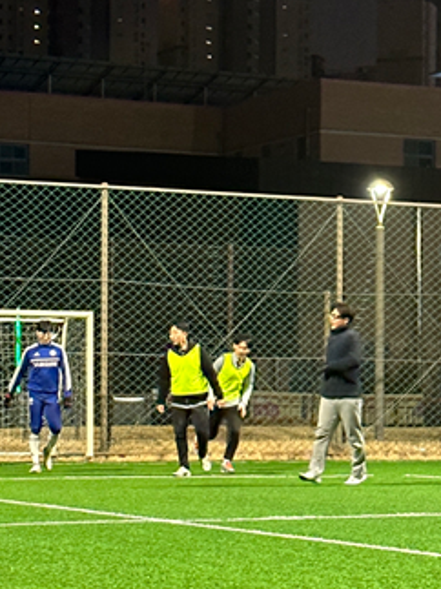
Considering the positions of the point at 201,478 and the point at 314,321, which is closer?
the point at 201,478

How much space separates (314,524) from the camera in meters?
12.0

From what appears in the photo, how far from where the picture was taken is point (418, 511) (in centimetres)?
1355

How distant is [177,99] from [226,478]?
192 ft

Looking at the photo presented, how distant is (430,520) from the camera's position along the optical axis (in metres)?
12.6

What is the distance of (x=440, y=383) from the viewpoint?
28064 mm

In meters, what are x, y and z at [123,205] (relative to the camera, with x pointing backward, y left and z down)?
(-50.75, 3.03, -2.77)

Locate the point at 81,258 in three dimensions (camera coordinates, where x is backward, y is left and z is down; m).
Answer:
(-44.31, 3.79, -0.99)

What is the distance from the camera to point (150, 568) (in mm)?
9048

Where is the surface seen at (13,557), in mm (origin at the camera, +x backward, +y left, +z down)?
(-9626, 1224, 1554)

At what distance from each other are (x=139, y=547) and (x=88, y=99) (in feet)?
203

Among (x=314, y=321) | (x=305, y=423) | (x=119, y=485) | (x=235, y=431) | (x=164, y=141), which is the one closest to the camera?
(x=119, y=485)

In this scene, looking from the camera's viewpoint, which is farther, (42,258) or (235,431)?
(42,258)

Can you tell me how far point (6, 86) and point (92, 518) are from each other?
59.7m

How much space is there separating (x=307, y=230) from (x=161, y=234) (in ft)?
23.4

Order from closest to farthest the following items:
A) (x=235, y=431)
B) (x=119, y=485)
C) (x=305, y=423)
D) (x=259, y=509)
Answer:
(x=259, y=509)
(x=119, y=485)
(x=235, y=431)
(x=305, y=423)

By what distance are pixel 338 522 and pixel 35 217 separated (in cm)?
3552

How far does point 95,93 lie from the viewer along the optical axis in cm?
7298

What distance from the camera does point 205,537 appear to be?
10.9 metres

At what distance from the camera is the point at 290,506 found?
14.0 meters

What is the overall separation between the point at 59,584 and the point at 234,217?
1601 inches

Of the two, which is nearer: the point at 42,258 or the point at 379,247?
the point at 379,247

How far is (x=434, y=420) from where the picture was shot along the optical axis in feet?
93.4
